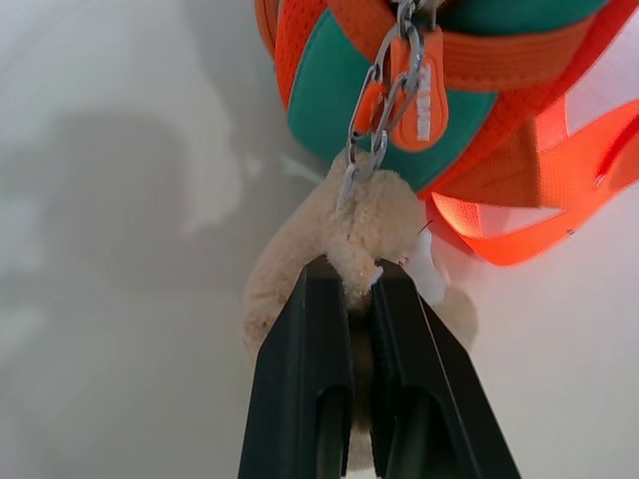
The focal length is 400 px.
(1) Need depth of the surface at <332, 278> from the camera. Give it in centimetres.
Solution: Somewhere near 7.6 centimetres.
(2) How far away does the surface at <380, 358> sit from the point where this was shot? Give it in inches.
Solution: Close to 2.7 inches.
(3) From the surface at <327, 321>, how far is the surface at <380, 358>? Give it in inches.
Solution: Roughly 0.4 inches in a straight line.
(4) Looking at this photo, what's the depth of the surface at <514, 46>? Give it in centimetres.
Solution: It's about 8.4 centimetres away.
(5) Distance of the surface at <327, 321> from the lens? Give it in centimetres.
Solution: It's about 6.8 centimetres away.
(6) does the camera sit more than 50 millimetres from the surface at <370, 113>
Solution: Yes
